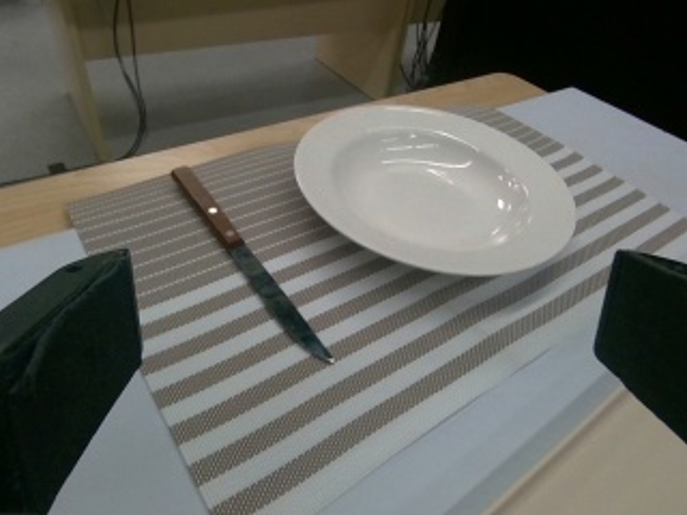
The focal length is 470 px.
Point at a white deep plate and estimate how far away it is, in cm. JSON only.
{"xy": [432, 183], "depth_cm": 39.6}
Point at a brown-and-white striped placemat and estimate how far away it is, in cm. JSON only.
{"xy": [217, 428], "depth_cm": 23.5}
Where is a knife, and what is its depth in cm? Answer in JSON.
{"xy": [250, 262], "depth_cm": 31.5}
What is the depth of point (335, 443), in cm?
23.6
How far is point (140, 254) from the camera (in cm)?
31.7
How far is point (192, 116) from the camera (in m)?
1.799
